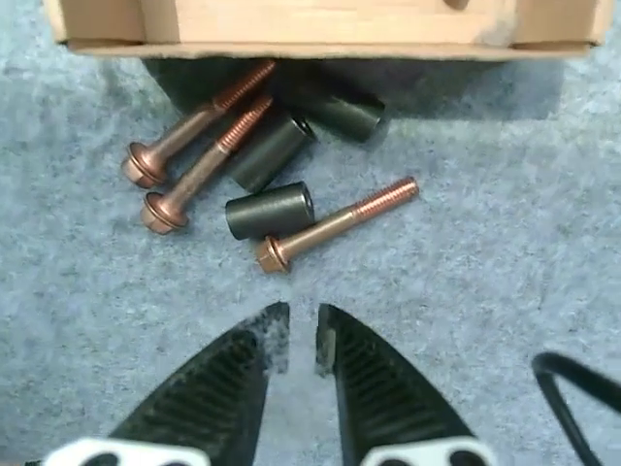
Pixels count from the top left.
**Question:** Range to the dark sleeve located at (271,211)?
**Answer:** 177 millimetres

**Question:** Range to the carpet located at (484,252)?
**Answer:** 200 millimetres

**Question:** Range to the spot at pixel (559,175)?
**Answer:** 185 millimetres

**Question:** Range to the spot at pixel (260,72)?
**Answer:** 165 millimetres

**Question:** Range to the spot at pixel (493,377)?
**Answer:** 227 millimetres

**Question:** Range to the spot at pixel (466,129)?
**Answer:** 178 millimetres

